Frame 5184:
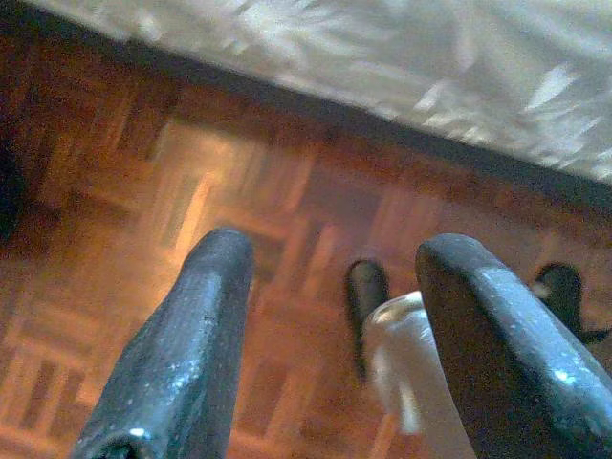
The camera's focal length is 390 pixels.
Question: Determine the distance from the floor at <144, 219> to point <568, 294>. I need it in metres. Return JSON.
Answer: {"value_m": 0.726}

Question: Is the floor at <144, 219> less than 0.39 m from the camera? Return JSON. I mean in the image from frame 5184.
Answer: {"value": false}

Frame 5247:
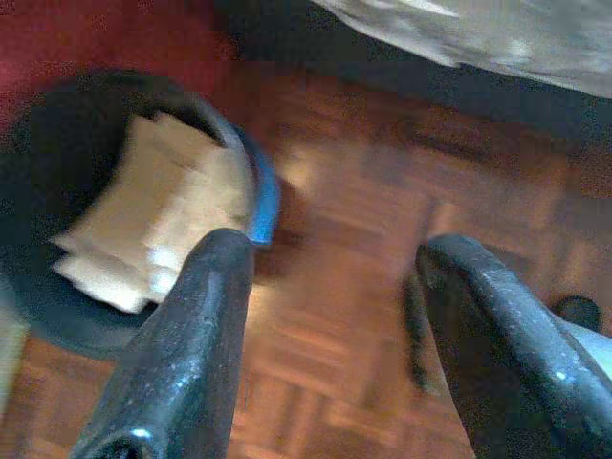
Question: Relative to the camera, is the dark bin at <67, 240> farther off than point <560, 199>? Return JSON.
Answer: {"value": false}

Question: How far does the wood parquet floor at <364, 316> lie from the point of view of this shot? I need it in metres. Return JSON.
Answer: {"value_m": 0.645}

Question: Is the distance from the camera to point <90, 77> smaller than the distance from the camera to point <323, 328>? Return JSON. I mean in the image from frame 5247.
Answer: {"value": true}

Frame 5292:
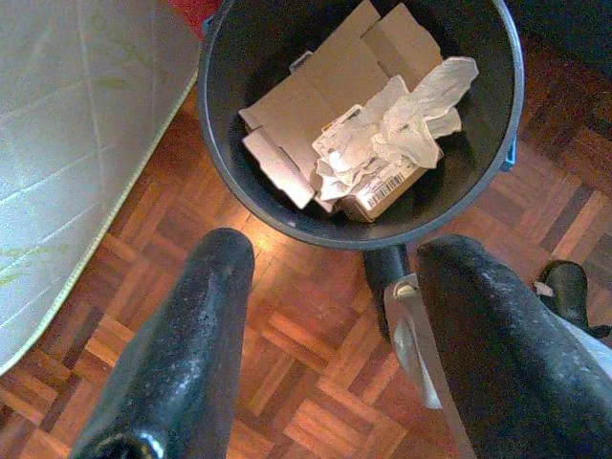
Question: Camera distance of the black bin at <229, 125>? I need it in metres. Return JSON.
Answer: {"value_m": 0.426}

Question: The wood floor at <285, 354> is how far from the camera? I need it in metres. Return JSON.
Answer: {"value_m": 0.658}

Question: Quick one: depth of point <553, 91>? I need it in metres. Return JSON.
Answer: {"value_m": 0.612}

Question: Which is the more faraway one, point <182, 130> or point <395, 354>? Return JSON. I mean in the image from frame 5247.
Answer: {"value": "point <395, 354>"}

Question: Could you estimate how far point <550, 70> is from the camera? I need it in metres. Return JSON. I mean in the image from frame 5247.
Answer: {"value_m": 0.447}

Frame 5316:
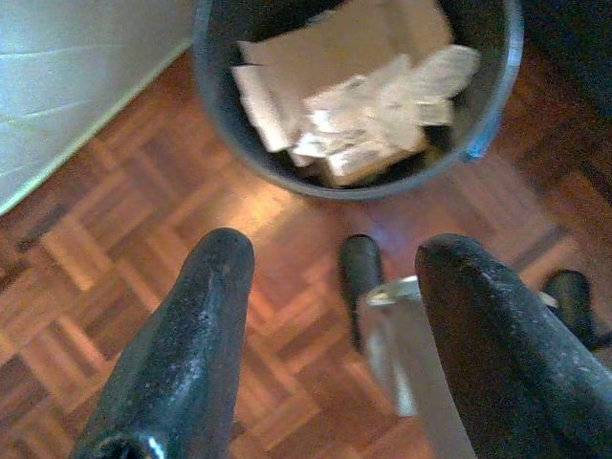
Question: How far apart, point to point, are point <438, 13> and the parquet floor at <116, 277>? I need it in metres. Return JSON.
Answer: {"value_m": 0.608}

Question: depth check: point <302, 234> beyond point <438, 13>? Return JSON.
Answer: {"value": true}

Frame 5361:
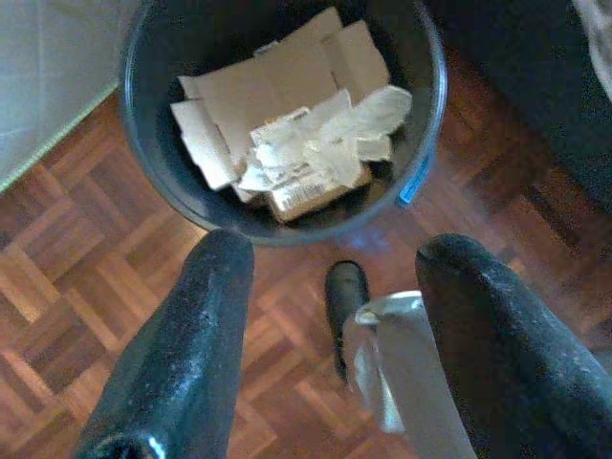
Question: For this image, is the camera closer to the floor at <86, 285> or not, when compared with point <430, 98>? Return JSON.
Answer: {"value": false}

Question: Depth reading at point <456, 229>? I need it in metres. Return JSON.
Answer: {"value_m": 0.619}

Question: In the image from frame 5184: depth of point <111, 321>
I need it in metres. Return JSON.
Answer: {"value_m": 0.672}

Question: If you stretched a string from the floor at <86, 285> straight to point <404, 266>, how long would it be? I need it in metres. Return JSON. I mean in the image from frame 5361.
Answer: {"value_m": 0.528}

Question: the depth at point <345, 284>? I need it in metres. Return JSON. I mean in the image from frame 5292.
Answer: {"value_m": 0.648}

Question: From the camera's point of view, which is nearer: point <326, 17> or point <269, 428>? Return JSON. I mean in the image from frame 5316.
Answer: {"value": "point <326, 17>"}

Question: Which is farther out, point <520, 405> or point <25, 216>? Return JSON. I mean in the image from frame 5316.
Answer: {"value": "point <25, 216>"}

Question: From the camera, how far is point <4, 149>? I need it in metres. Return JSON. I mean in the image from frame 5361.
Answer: {"value_m": 0.571}

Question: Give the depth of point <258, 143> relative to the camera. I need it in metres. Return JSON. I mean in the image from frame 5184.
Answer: {"value_m": 0.650}

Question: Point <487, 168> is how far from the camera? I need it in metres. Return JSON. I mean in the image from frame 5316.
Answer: {"value_m": 0.618}

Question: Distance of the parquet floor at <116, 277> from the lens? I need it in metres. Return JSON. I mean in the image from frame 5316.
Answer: {"value_m": 0.638}

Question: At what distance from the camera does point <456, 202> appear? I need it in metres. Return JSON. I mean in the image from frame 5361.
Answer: {"value_m": 0.620}

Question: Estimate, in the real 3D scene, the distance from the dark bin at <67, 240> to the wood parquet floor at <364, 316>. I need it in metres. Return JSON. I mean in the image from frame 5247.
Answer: {"value_m": 0.445}

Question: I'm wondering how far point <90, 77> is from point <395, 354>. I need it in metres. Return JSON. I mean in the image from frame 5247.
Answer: {"value_m": 0.575}

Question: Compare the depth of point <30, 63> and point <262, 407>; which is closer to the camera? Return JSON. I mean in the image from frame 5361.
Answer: {"value": "point <30, 63>"}

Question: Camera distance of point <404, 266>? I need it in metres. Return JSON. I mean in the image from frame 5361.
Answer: {"value_m": 0.624}

